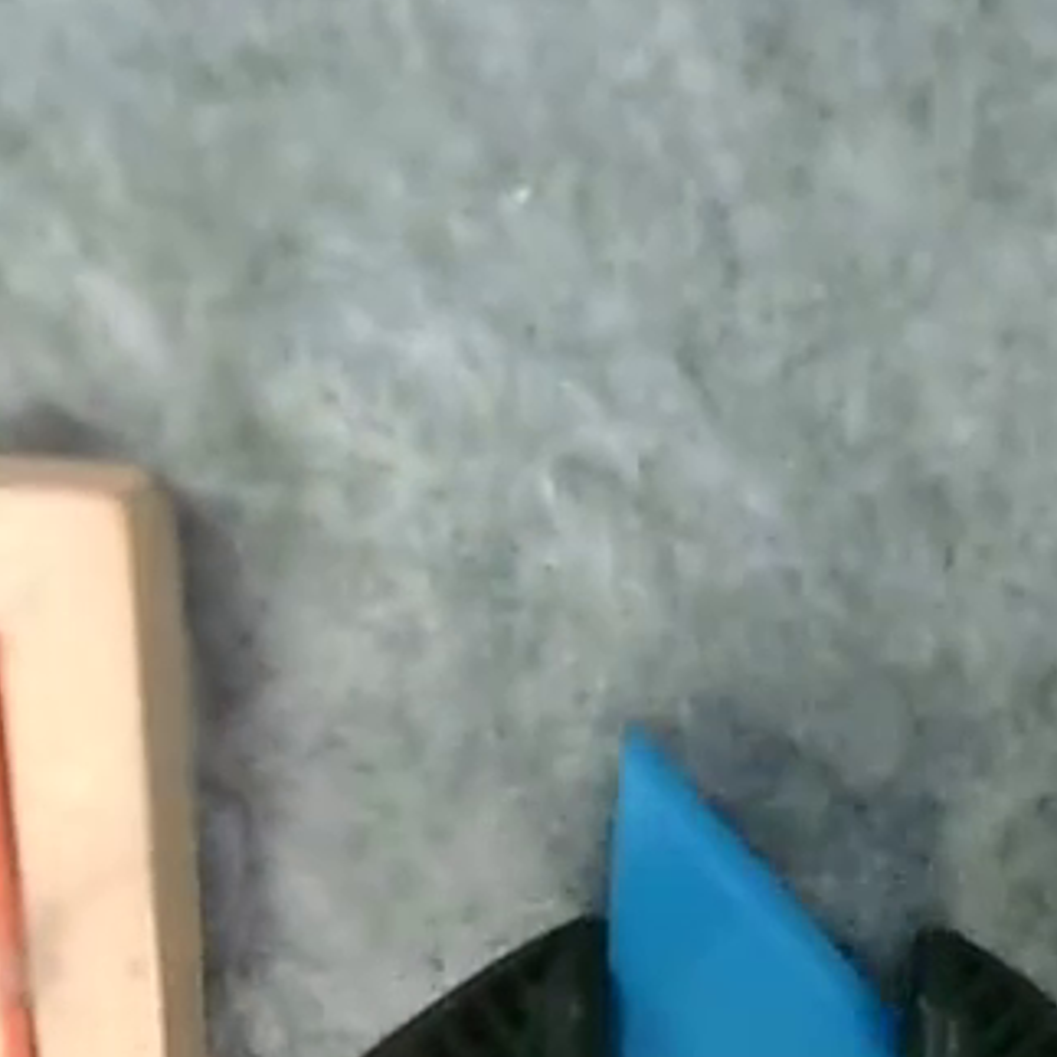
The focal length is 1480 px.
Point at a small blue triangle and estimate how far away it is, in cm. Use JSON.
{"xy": [728, 1012], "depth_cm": 11.5}
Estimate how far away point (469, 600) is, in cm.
11.1
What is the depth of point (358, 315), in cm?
10.4
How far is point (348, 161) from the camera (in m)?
0.10
